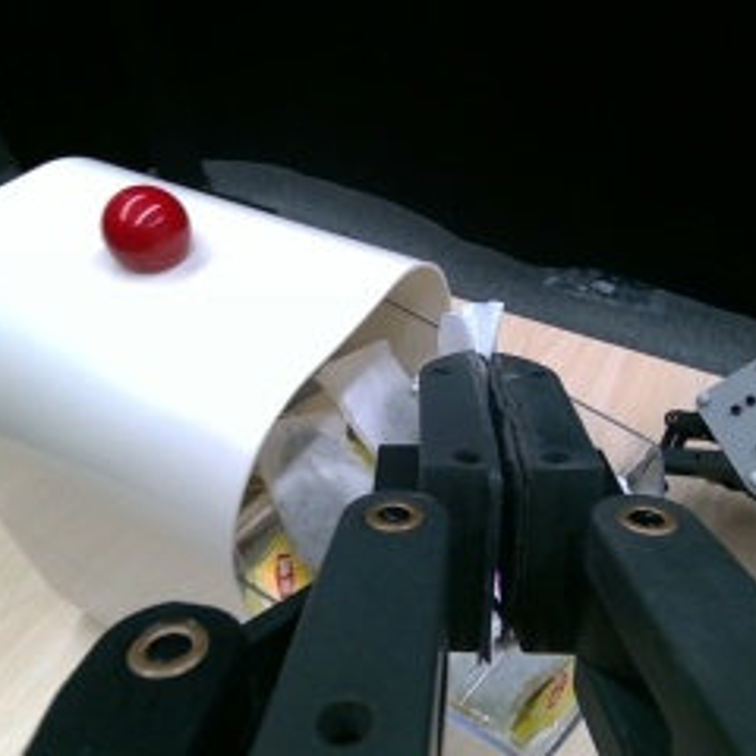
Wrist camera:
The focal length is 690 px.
> What is the direct line distance between the white box at [102, 411] and the red knob at [146, 228]? Reply in plain English.
The vector from the white box to the red knob has a length of 5.5 centimeters.
> Find the true width of the red knob. Reply in plain English.
The red knob is approximately 2.5 centimeters in width.
> What's the distance from my viewpoint to the thin white packet? Reply in plain English.
From the viewpoint of this photo, the thin white packet is 14.2 centimeters away.
> I'd like the distance from the camera to the white box. Reply in plain English.
In this image, the depth of the white box is roughly 19.2 centimeters.
